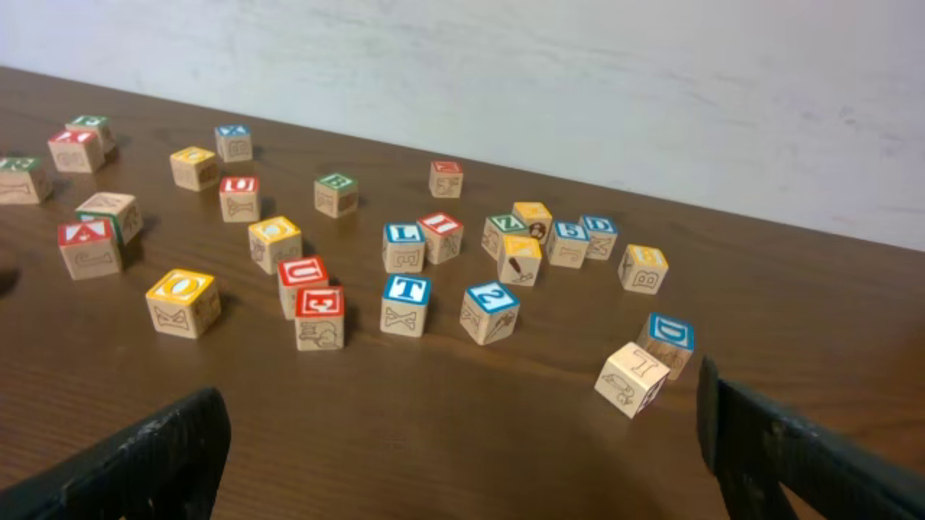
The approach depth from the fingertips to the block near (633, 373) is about 6.3 inches.
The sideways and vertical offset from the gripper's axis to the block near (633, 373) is 4.2 inches to the right and 4.4 inches down.
